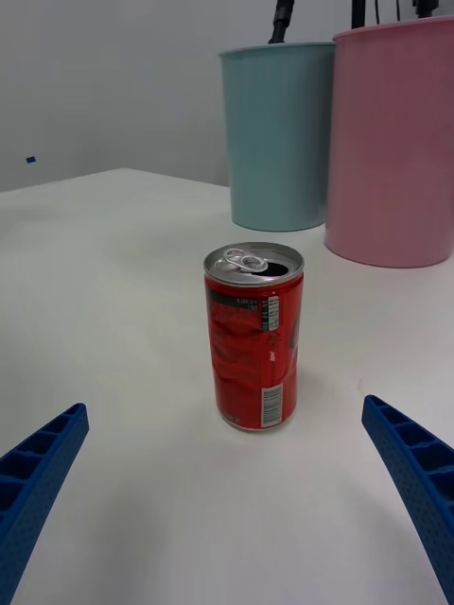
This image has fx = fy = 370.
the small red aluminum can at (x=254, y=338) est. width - 2 inches
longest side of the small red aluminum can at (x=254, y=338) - 4 inches
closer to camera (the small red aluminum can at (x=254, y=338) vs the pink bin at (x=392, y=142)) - the small red aluminum can
